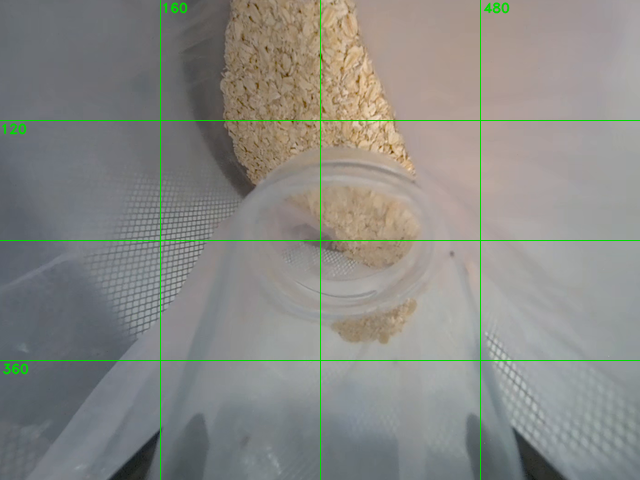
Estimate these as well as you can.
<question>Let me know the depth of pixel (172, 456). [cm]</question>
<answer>6.9 cm</answer>
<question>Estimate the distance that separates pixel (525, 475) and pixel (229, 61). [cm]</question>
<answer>21.4 cm</answer>
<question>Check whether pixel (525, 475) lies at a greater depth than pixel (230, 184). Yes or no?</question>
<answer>No</answer>
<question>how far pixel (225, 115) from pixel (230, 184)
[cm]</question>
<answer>4.7 cm</answer>
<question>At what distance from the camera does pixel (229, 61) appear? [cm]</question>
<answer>18.7 cm</answer>
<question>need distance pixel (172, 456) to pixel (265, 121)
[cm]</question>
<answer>16.7 cm</answer>
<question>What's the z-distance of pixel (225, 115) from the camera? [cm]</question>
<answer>20.7 cm</answer>
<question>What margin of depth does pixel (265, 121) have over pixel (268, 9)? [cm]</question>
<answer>3.4 cm</answer>
